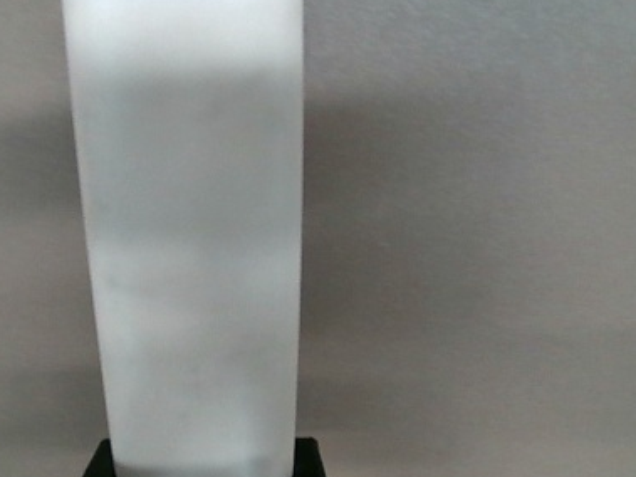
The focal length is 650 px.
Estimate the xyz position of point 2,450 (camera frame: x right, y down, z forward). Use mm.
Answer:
(-103, 70, 202)

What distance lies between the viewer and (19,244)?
18.4 centimetres

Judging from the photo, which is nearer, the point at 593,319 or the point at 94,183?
the point at 94,183

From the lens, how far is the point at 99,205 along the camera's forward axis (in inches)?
4.11

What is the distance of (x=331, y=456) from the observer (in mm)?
200

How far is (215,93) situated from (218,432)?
0.198 feet

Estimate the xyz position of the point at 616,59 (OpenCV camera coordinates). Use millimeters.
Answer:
(74, -45, 170)

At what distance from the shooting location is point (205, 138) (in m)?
0.10

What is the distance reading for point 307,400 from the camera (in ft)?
0.64

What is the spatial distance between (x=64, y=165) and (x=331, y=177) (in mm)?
75

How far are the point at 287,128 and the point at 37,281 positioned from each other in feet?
0.38

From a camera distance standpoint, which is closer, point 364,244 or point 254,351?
point 254,351

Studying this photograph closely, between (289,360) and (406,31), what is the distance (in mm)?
93

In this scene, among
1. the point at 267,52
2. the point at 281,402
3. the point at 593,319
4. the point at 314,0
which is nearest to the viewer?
the point at 267,52

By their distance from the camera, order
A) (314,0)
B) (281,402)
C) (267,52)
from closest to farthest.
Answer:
(267,52), (281,402), (314,0)

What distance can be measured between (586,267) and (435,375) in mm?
51

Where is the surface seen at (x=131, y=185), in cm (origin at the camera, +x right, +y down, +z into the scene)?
(-3.0, -0.8, 10.1)

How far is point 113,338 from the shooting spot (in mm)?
113

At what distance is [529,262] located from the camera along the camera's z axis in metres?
0.18

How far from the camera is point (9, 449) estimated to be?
202 millimetres

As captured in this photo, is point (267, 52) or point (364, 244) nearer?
point (267, 52)

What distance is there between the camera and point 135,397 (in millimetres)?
115

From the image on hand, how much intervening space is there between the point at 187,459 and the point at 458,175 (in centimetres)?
10.3
